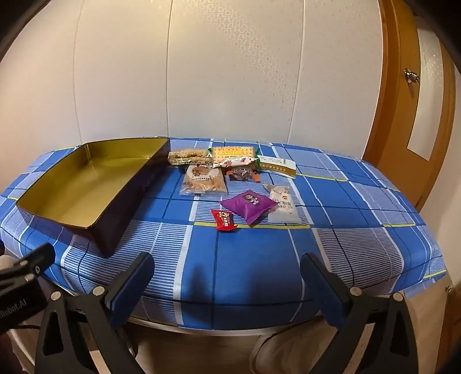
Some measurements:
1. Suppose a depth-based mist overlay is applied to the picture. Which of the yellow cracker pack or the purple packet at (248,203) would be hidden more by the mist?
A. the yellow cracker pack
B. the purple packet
A
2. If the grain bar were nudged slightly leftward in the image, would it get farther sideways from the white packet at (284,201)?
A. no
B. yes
B
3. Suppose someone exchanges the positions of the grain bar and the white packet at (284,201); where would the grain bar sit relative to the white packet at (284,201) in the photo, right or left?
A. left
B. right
B
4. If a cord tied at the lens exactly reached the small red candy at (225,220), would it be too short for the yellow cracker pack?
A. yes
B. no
A
